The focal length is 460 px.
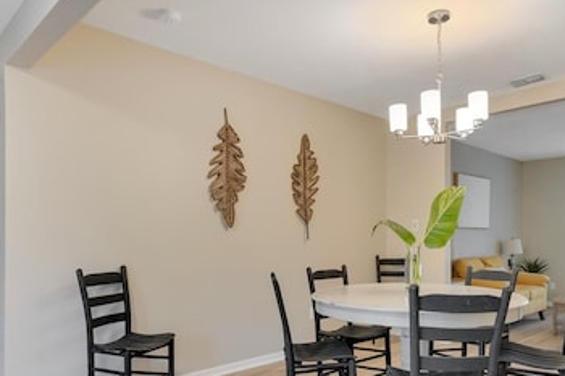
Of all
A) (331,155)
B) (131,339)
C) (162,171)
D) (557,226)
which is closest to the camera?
(131,339)

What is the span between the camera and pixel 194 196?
3.69m

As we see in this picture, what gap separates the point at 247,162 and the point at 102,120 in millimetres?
1242

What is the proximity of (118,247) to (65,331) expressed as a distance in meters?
0.65

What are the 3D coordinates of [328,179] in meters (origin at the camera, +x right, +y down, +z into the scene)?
(0.48, -0.06, 4.75)

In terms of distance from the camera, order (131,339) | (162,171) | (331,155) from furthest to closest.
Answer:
(331,155)
(162,171)
(131,339)

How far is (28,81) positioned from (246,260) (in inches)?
80.0

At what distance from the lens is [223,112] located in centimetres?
395

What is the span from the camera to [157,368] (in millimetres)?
3326

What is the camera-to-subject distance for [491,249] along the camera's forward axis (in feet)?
23.9

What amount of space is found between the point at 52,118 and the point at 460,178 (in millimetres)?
5423

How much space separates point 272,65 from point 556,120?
3.72 meters

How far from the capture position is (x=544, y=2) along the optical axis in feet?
9.33

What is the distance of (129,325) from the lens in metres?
3.12

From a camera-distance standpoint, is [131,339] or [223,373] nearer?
[131,339]

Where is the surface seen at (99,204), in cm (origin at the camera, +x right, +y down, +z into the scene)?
(-125, 13, 321)

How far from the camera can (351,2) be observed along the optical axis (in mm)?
2902

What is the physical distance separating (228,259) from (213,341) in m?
0.69

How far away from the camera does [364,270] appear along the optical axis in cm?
496

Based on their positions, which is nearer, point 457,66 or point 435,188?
point 457,66

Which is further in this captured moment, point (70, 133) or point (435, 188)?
point (435, 188)

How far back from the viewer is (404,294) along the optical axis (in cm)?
272

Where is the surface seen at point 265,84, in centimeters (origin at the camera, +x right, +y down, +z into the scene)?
(-14, -91, 431)
